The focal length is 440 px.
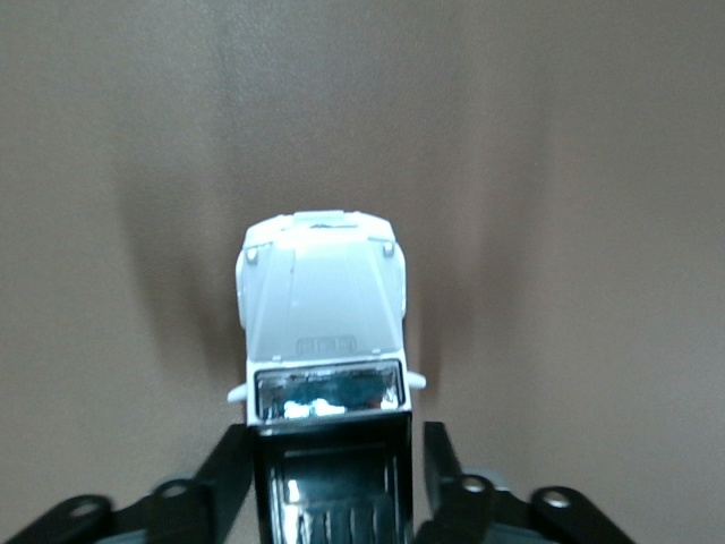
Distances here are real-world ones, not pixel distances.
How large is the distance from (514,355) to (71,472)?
6.50 inches

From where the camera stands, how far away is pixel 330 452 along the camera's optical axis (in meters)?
0.120

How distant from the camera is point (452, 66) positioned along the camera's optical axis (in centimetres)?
14.3

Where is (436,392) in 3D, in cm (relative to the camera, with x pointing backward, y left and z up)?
(-16.5, -2.7, -4.4)

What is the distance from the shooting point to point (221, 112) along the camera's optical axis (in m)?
0.136

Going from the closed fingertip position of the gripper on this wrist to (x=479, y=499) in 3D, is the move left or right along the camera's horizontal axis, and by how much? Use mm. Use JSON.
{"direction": "right", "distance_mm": 38}

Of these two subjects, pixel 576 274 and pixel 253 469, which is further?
pixel 576 274

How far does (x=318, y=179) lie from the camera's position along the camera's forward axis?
14.4 centimetres

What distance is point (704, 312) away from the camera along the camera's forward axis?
174mm

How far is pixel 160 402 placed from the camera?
0.152 metres

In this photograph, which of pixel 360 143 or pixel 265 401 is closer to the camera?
pixel 265 401

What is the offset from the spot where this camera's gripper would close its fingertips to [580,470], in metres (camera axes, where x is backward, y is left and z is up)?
(-0.017, -0.100, -0.018)

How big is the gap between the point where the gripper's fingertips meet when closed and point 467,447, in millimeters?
51

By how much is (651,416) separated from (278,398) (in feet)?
0.513

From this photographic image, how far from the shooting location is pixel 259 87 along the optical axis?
13.6cm

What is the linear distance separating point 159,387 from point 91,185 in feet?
0.229

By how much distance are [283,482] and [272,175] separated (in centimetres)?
9.3

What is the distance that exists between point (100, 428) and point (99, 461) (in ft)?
0.042

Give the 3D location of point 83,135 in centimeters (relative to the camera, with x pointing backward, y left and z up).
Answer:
(-13.2, 8.6, 4.3)

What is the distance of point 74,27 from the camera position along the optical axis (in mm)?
126

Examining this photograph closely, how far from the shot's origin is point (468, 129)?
0.147 m

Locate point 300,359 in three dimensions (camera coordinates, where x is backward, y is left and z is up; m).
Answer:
(-0.123, 0.018, -0.023)

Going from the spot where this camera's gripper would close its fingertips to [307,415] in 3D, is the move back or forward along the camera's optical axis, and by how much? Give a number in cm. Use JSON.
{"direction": "back", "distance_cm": 4.4}

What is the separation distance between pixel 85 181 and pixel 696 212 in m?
0.214
